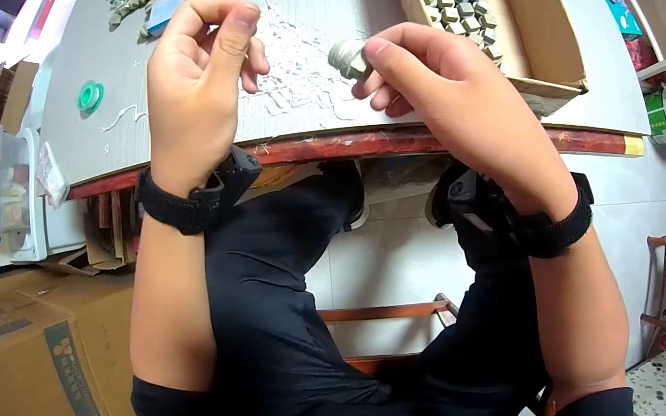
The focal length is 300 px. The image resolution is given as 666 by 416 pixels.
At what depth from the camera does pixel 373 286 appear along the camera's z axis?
955 mm

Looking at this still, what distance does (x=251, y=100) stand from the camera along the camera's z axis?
1.112 feet

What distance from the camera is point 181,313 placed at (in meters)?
0.185

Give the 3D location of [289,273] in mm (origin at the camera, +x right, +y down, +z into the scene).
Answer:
(-47, 70, 315)

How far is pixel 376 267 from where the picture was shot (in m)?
0.954

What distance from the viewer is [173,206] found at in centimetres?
17.0

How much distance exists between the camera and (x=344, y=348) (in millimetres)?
925

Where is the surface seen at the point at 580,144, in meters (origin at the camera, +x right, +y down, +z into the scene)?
(0.361, -0.099, 0.318)

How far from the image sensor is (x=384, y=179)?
0.692m

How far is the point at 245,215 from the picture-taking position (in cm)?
31.7

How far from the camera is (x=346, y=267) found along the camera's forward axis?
3.145ft

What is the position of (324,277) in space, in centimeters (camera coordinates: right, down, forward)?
(-2.8, 22.4, 93.9)
